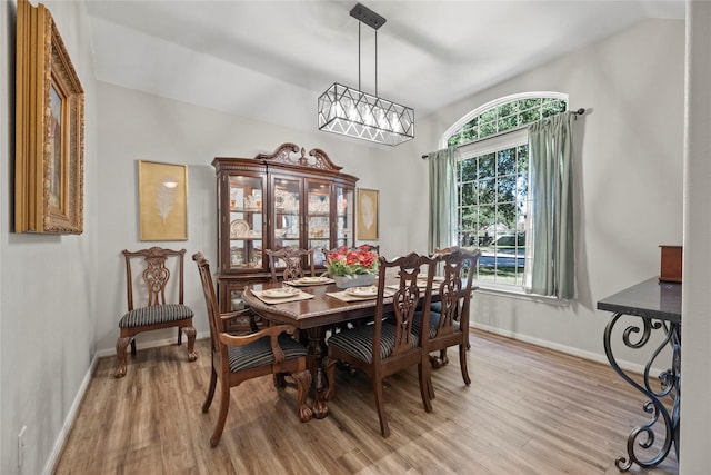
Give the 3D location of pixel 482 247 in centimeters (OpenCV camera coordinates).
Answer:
(163, 13, 386)

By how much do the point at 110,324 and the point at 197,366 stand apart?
1.07 metres

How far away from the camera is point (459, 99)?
13.0ft

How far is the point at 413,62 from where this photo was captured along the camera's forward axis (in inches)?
124

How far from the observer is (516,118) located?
3.50 meters

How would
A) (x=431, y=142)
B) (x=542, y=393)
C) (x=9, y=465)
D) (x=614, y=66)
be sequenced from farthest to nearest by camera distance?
(x=431, y=142) → (x=614, y=66) → (x=542, y=393) → (x=9, y=465)

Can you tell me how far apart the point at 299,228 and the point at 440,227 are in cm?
188

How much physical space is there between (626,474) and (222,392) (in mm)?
2110

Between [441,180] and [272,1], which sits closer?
[272,1]

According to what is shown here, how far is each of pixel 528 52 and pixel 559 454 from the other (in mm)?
3328

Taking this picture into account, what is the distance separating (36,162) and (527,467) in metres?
2.55

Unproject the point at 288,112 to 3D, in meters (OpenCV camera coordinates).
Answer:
(-0.87, -1.62, 3.91)

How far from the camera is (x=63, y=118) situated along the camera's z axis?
161 cm

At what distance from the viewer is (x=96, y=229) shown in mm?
2855

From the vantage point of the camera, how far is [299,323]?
1.68 metres

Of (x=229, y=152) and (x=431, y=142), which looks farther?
(x=431, y=142)

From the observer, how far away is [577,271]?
2932 mm

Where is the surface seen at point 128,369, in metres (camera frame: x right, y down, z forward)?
(-2.00, 1.16, 2.65)

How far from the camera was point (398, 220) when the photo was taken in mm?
4883

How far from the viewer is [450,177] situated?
400 centimetres

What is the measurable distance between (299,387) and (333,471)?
519 millimetres

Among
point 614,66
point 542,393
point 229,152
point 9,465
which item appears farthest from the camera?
point 229,152

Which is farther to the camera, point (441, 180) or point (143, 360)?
point (441, 180)
